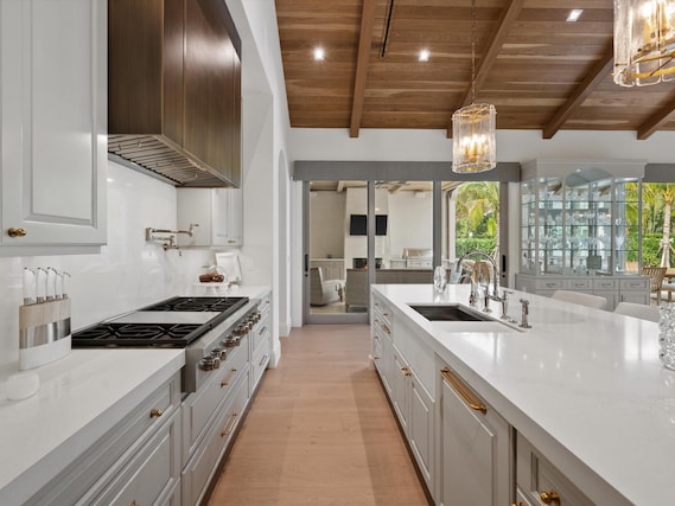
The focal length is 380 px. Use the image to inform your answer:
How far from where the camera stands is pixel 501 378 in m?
1.12

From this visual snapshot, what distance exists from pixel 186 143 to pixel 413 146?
15.6 ft

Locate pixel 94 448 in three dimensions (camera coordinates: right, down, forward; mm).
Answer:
(-568, 457, 884)

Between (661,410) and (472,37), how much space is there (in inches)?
180

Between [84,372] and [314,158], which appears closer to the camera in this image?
[84,372]

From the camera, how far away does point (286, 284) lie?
5.12 m

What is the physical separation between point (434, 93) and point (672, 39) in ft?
13.0

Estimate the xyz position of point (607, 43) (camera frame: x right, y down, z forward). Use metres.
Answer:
(3.22, -2.50, 4.67)

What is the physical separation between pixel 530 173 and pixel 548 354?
4975 millimetres

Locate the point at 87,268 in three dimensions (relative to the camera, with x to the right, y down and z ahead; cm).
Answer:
(-116, 7, 174)

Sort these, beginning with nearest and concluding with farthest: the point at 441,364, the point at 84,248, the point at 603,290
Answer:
the point at 84,248
the point at 441,364
the point at 603,290

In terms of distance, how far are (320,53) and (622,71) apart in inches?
139

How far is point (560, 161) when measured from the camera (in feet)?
18.1

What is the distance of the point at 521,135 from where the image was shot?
237 inches

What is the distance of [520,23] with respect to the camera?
4428 millimetres

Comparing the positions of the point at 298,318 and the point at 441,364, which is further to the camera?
the point at 298,318

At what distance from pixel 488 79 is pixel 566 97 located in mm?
1245

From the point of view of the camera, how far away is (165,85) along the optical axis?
1.48 meters

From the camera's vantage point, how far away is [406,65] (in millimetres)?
4951

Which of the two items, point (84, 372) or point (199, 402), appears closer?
point (84, 372)

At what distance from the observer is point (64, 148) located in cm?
110

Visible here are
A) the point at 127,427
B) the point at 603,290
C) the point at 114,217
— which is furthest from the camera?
the point at 603,290

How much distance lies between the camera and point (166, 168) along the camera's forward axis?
2.23 metres
